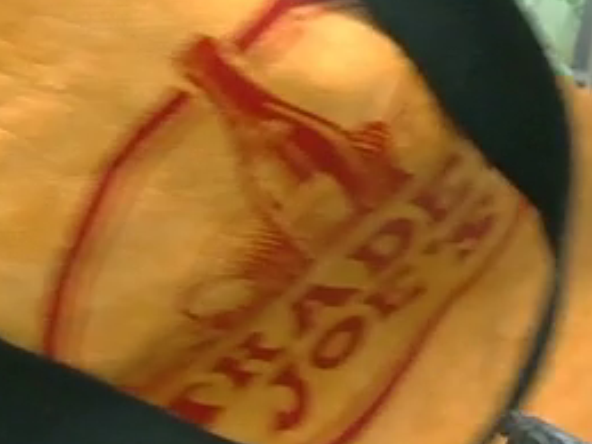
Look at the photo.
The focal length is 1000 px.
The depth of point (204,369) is 22.1 centimeters.
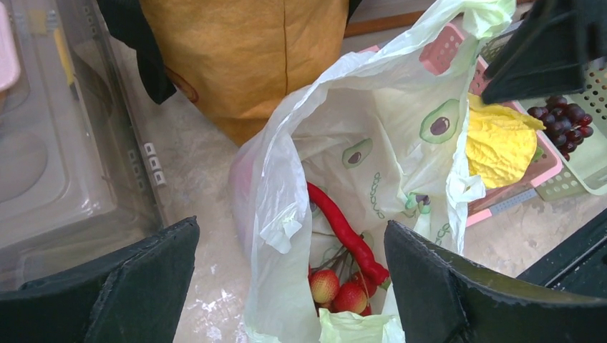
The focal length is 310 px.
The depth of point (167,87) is 37.6 centimeters.
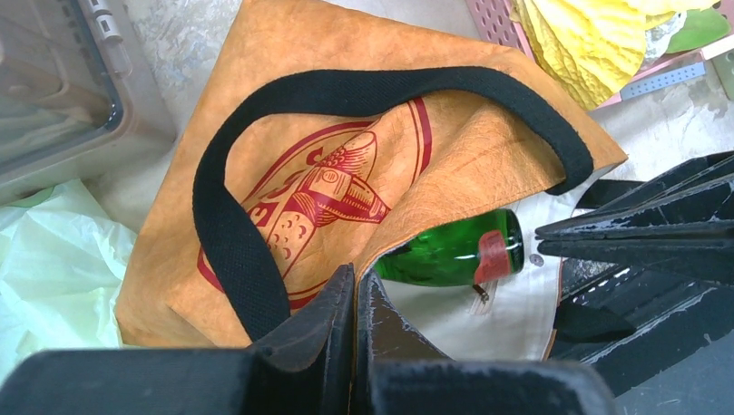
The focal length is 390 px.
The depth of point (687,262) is 12.6 centimeters.
